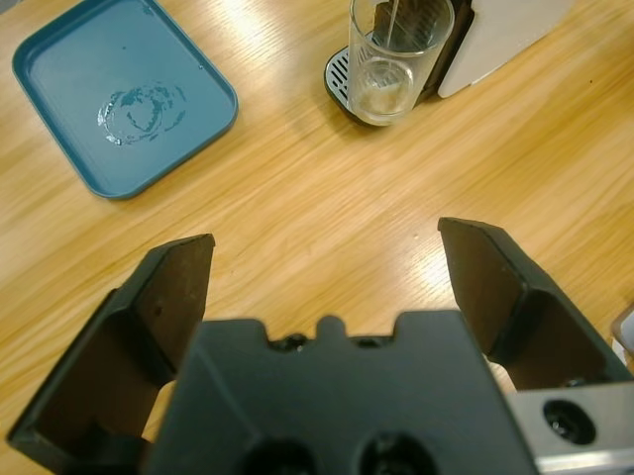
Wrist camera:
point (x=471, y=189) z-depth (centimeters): 29.3
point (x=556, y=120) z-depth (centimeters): 30.8
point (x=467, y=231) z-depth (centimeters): 10.0
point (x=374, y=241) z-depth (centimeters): 28.3
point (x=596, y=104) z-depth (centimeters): 31.1
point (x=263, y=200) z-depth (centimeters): 28.9
